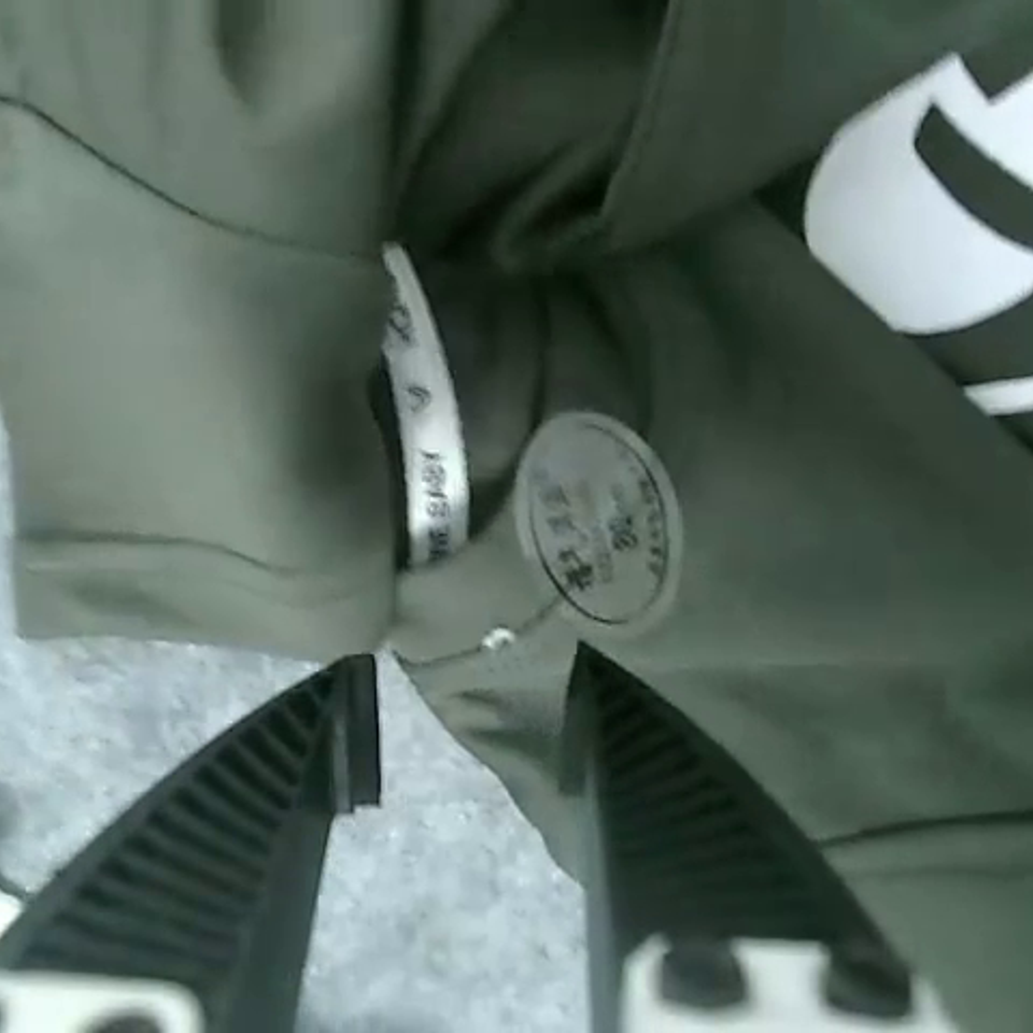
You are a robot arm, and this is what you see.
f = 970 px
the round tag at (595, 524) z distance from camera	6.7 in
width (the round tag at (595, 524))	1.4 in
